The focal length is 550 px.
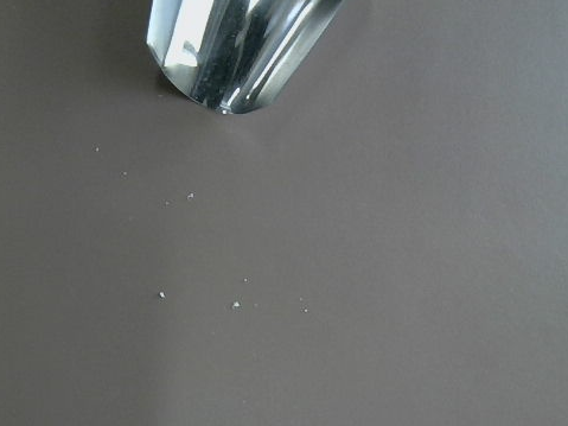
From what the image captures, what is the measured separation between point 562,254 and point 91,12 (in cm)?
28.7

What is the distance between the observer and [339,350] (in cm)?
30.0

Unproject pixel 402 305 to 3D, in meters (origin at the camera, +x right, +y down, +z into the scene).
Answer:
(0.066, 0.051, 0.301)

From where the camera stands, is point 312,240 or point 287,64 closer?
point 287,64

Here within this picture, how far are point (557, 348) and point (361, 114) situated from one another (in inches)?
6.79

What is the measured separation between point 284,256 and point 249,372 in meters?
0.066

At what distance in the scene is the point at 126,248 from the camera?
29.3 cm

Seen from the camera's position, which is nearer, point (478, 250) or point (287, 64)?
point (287, 64)

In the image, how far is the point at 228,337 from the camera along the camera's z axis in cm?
29.7

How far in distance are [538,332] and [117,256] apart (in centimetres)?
23.7

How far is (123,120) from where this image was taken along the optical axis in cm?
29.3

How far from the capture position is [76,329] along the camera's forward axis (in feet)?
0.960

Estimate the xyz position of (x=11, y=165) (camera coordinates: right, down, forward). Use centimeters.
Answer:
(-14.3, -2.5, 29.0)

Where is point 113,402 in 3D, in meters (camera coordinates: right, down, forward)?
(-0.092, 0.103, 0.294)

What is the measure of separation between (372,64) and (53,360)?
233 mm

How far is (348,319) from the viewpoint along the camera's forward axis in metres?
0.300

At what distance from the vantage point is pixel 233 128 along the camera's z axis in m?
0.295

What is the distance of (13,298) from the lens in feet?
0.954

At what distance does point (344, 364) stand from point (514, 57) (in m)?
0.193

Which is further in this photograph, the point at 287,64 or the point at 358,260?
the point at 358,260

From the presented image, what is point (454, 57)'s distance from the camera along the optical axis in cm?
30.1
